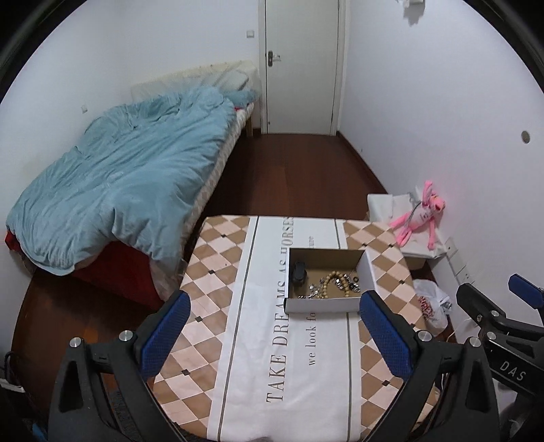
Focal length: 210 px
the box at pixel x=325, y=308 distance from viewpoint - 378 mm
range to pixel x=213, y=152 - 784 mm
pixel x=139, y=137 to the box at pixel x=325, y=308 straight line - 1314 mm
depth at pixel x=264, y=205 - 1362 mm
